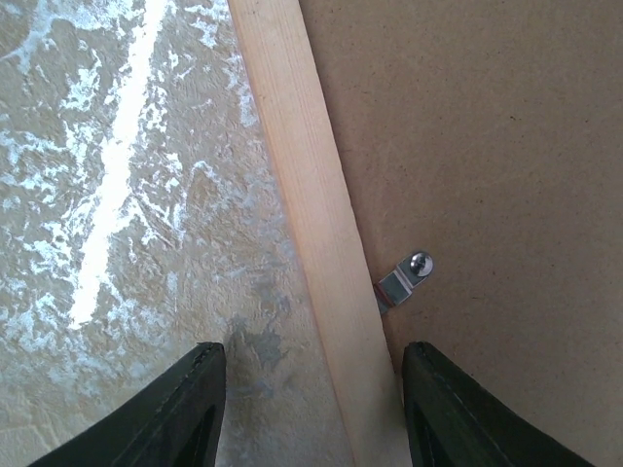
The camera depth at the surface at <165, 26> is 9.8 centimetres.
Seen from the camera, the surface at <112, 185> lies at a depth of 9.9 centimetres.
The distance from the camera to the surface at <461, 320> is 10.9 centimetres.
The 3D distance between the surface at <214, 100> and the surface at <112, 185> comes to 3.5 centimetres.
The surface at <319, 223> lies at roughly 9.8 centimetres from the camera.
